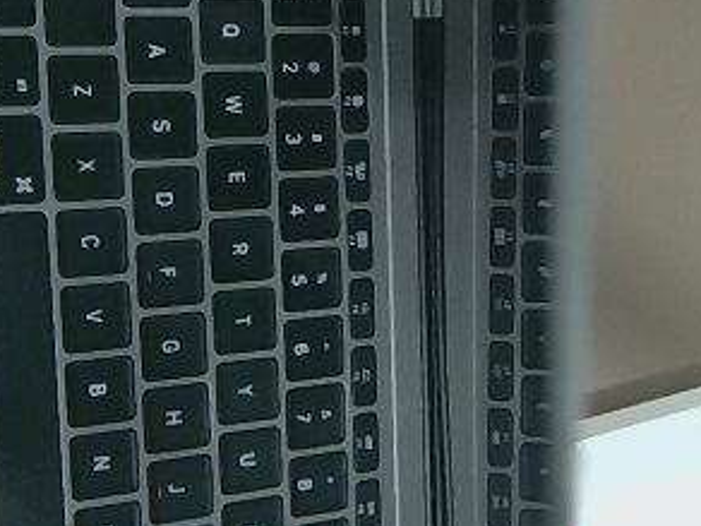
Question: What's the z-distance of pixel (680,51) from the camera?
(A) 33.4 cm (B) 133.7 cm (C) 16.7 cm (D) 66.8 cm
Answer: (A)

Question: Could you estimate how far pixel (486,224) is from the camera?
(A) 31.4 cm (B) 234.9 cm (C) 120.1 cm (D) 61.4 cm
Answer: (A)

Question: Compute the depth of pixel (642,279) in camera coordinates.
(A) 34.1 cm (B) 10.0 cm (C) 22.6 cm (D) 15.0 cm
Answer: (A)

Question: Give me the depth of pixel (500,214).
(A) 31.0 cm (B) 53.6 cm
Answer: (A)

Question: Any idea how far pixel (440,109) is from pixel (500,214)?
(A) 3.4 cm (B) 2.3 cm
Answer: (A)

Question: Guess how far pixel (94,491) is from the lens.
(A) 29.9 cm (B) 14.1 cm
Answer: (A)

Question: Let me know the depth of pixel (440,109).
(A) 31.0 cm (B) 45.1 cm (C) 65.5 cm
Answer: (A)

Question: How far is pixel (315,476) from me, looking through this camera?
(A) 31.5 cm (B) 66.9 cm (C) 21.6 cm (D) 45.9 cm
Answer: (A)

